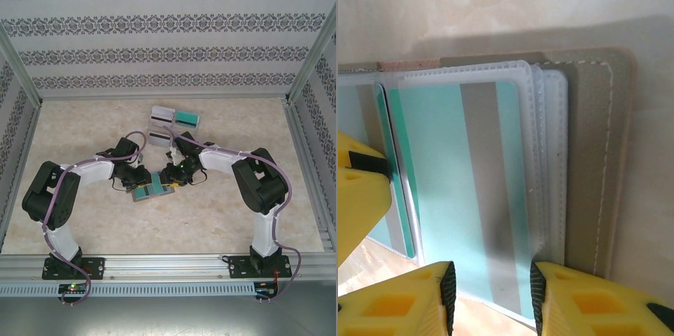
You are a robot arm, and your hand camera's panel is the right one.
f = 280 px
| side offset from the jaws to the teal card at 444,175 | 0.02m left. |
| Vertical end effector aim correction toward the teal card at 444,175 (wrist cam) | Up. |
